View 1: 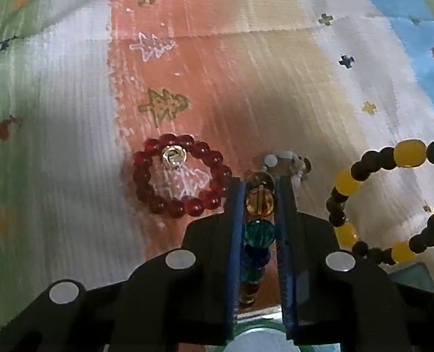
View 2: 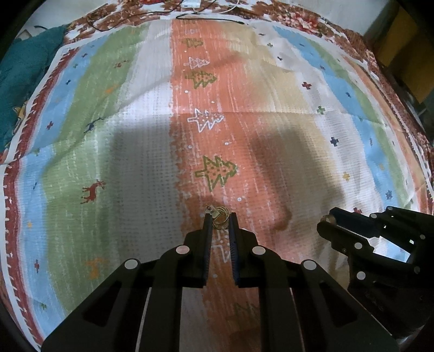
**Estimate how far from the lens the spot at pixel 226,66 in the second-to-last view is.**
332 mm.

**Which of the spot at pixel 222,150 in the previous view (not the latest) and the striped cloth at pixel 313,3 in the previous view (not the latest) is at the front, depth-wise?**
The spot at pixel 222,150 in the previous view (not the latest).

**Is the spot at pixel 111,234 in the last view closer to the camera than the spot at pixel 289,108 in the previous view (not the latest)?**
Yes.

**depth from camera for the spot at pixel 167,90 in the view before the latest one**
314 mm.

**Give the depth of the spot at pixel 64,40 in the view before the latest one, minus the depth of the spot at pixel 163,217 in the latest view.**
162 mm.

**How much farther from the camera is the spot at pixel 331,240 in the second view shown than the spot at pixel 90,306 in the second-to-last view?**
36 mm.

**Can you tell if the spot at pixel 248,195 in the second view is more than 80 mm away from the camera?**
Yes.

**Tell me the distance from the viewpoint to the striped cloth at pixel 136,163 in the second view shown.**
160 mm.

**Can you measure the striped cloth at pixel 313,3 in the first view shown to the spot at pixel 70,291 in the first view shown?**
405 mm.

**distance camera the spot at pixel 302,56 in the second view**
295 mm.

